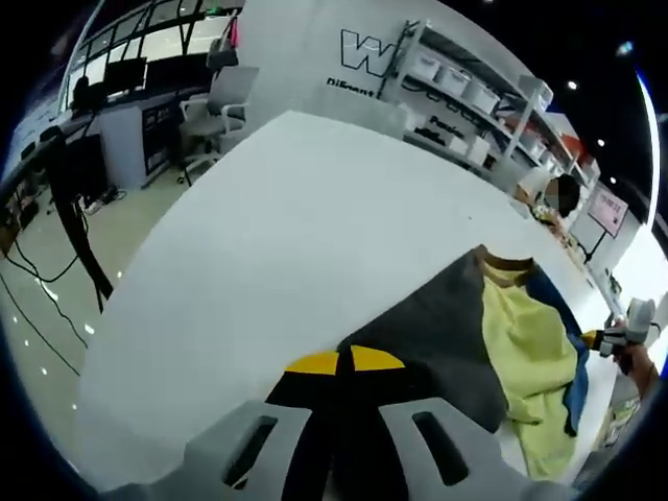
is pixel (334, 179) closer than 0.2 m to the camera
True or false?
False
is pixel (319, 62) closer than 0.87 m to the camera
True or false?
False
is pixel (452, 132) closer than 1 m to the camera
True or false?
False
